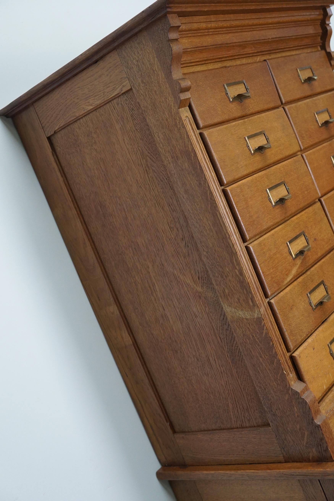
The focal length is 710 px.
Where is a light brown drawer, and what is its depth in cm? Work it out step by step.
Pixel: (238, 149)
Edge pixels: (211, 158), (292, 129)
Size in the image = sqrt((292 - 211)**2 + (158 - 129)**2) = 86 px
Actual size ~ 21.5 cm
Distance = focal length * actual size / size in the image = 710 * 21.5 / 86 = 177.5 cm
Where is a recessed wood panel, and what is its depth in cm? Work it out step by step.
Pixel: (156, 268)
Edge pixels: (91, 113), (224, 426)
Size in the image = sqrt((224 - 91)**2 + (426 - 113)**2) = 340 px
Actual size ~ 87.9 cm
Distance = focal length * actual size / size in the image = 710 * 87.9 / 340 = 183.6 cm
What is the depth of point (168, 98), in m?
1.645
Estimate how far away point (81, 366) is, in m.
1.925
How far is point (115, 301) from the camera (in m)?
1.935
